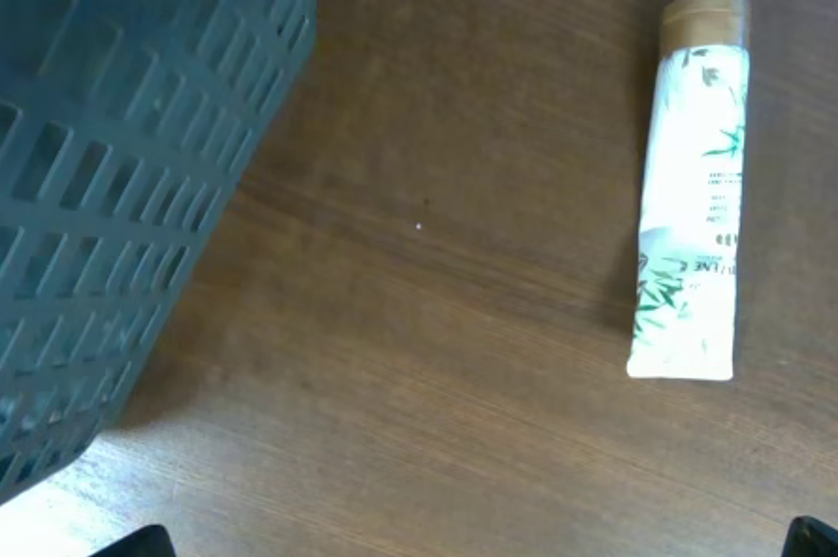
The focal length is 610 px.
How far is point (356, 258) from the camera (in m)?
0.376
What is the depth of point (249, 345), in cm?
38.0
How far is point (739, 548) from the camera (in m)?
0.385
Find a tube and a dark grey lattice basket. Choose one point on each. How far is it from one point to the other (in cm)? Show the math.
Tube: at (697, 130), depth ≈ 32.9 cm
Dark grey lattice basket: at (78, 111), depth ≈ 19.9 cm
Difference in the image plane ≈ 25.2 cm
Depth difference = 32.9 - 19.9 = 13.0 cm
Total distance = sqrt(difference in the image plane^2 + depth difference^2) = sqrt(25.2^2 + 13.0^2) = 28.4 cm
